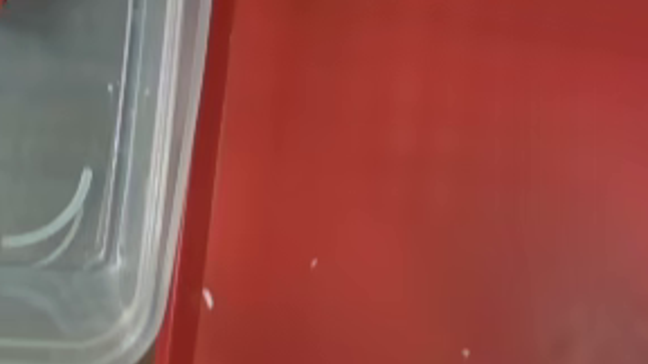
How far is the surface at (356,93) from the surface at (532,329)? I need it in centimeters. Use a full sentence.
The distance from the surface at (356,93) to the surface at (532,329) is 11.0 cm.
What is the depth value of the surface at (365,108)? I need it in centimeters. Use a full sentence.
The surface at (365,108) sits 27.2 cm from the camera.
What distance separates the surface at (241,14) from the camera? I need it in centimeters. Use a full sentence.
The surface at (241,14) is at a depth of 26.0 cm.
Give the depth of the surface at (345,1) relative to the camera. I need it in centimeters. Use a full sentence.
From the viewpoint of this photo, the surface at (345,1) is 27.1 cm away.
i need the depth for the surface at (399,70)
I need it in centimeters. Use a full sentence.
The camera depth at the surface at (399,70) is 27.6 cm.
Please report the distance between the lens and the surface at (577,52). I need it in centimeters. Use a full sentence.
Relative to the camera, the surface at (577,52) sits at a depth of 29.4 cm.
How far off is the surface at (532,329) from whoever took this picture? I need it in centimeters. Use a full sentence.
Relative to the camera, the surface at (532,329) sits at a depth of 28.8 cm.
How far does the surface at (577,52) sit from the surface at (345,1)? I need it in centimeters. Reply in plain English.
Straight-line distance, the surface at (345,1) to the surface at (577,52): 9.1 cm.
